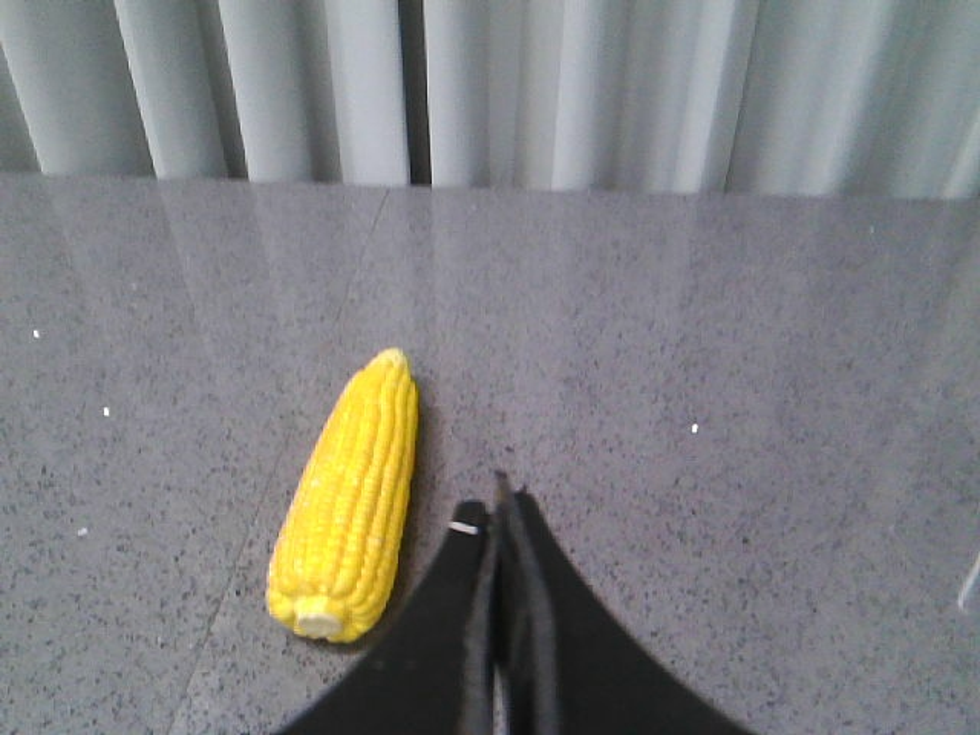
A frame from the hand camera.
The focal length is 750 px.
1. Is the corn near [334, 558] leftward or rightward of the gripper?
Left, no doubt.
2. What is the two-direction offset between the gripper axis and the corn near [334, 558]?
You'd move 6.3 cm to the left and 10.9 cm down.
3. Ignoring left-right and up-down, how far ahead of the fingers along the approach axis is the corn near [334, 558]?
Looks like 15.0 cm.
